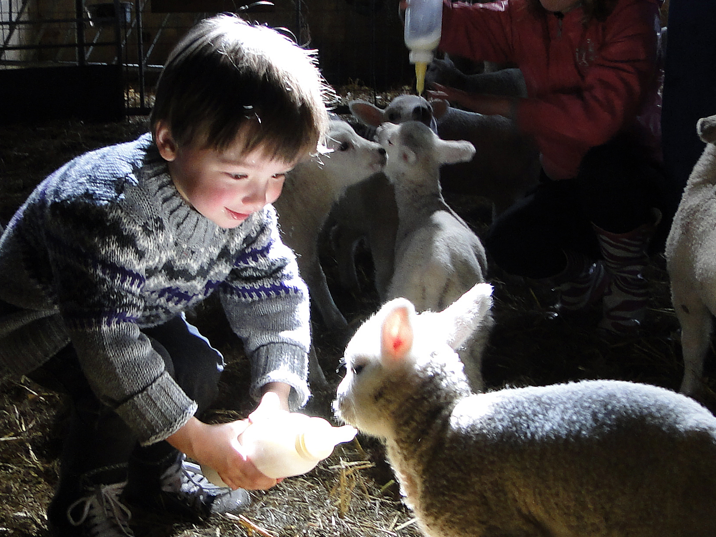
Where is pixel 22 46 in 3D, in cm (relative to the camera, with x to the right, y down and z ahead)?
(-306, -202, 838)

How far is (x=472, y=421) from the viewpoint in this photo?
158 cm

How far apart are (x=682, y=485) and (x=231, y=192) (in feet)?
3.09

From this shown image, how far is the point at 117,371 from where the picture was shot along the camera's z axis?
1.81m

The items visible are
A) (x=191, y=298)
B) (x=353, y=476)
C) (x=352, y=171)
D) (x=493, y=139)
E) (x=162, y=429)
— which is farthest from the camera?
(x=493, y=139)

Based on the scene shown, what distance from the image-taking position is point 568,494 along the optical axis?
1479 mm

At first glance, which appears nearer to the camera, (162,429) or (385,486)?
(162,429)

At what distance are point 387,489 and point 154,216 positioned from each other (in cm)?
106

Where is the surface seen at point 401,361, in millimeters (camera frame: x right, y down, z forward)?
(70, 156, 1588)

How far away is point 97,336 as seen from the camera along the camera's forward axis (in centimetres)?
180

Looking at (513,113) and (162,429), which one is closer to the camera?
(162,429)

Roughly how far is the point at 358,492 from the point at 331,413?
1.79 feet

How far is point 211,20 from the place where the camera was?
1.89 m

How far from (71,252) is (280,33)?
64cm

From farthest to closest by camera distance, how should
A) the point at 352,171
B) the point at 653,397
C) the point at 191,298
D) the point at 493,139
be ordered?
the point at 493,139 → the point at 352,171 → the point at 191,298 → the point at 653,397

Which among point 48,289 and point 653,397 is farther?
point 48,289

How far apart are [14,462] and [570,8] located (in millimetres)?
2487

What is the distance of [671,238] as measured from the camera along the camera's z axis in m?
2.96

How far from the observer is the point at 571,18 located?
3.55m

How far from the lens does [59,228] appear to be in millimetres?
1828

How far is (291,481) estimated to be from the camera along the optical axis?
2.52 metres

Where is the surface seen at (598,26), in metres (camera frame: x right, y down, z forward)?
(0.88, -0.89, 3.49)

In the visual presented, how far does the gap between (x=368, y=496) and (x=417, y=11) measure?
1.84 m
